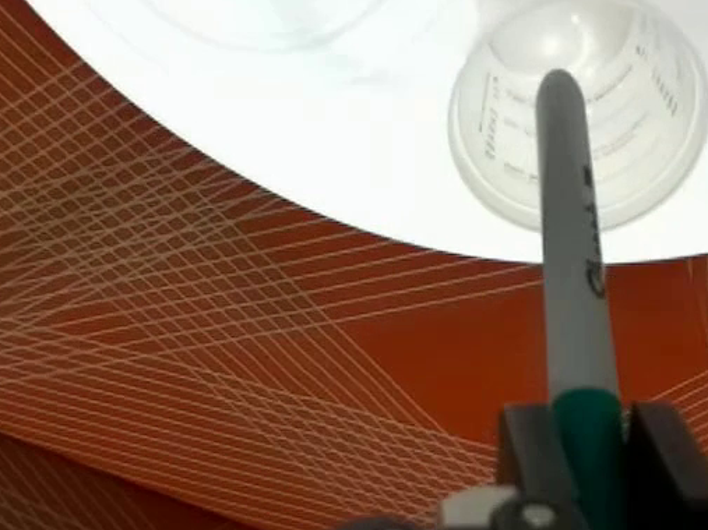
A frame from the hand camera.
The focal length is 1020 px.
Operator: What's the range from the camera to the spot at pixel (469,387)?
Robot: 906 millimetres
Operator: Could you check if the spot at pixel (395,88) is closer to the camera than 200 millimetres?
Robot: nope
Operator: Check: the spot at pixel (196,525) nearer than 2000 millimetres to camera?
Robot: yep
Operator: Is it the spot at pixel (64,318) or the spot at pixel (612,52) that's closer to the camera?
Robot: the spot at pixel (612,52)
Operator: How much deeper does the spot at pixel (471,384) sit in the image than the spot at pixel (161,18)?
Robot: 434 millimetres
